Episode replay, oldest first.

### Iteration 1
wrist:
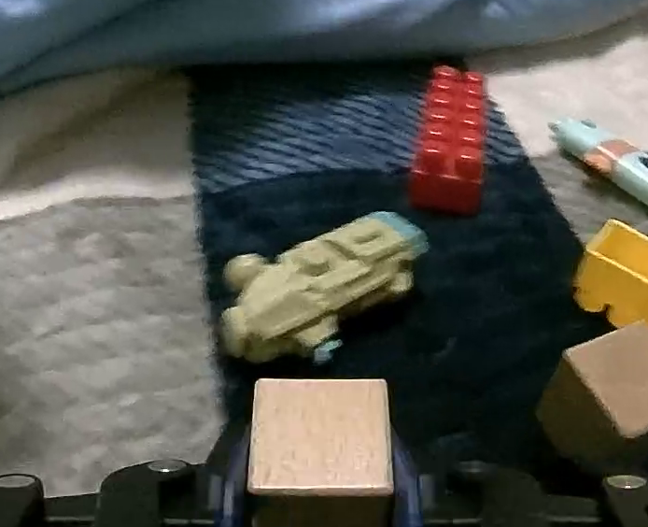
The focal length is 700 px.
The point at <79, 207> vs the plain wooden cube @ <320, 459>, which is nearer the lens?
plain wooden cube @ <320, 459>

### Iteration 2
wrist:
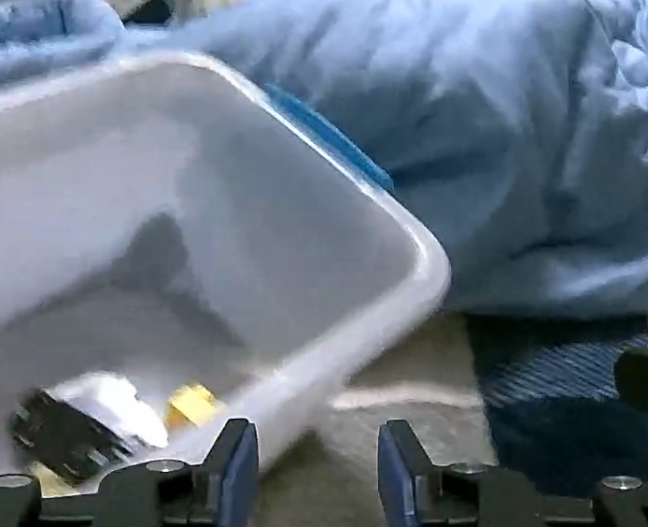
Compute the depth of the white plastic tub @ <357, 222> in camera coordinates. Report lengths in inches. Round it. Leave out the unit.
12
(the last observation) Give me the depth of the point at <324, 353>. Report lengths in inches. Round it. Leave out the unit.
9
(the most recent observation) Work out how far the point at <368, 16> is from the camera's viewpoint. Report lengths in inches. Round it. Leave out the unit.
15
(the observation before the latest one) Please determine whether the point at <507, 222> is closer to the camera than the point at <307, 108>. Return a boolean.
true
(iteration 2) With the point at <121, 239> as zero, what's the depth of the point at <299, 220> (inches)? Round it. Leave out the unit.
-2
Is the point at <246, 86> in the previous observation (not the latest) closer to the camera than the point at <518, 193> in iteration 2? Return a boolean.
true
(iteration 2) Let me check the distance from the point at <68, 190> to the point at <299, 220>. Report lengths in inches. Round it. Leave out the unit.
5
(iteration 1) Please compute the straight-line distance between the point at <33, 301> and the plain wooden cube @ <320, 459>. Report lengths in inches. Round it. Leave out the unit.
5
